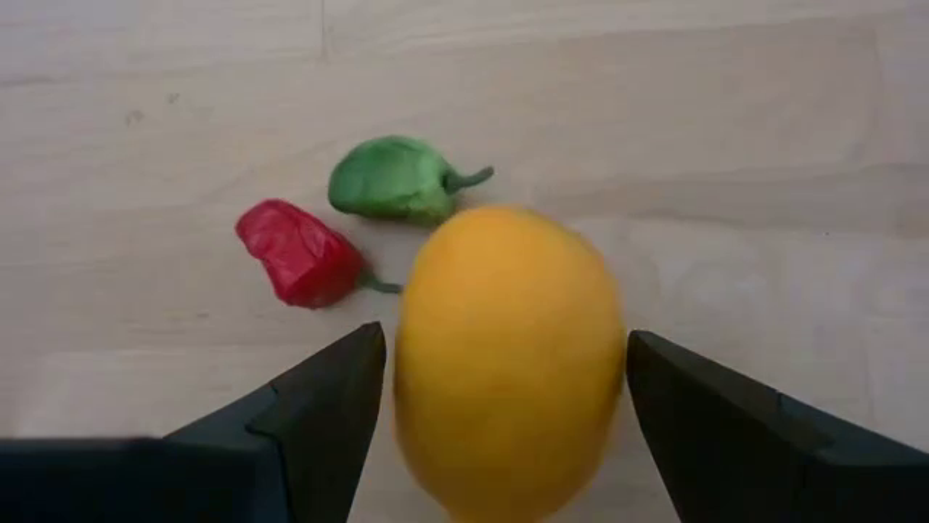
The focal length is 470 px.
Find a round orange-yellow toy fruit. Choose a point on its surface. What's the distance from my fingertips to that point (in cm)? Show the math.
Where the fingertips would meet: at (511, 345), depth ≈ 10.9 cm
Round orange-yellow toy fruit: at (508, 356), depth ≈ 9.3 cm
Forward = object depth - fingertip depth = 9.3 - 10.9 = -1.6 cm
Right of the fingertips ≈ -0.2 cm
Down from the fingertips ≈ 0.0 cm
Total distance = √(forward² + right² + down²) = √((-1.6)² + (-0.2)² + 0.0²) = 1.6 cm
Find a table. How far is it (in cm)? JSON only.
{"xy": [755, 131], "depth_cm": 14.4}
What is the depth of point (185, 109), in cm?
16.1
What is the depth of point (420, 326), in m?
0.099
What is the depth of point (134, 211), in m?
0.159
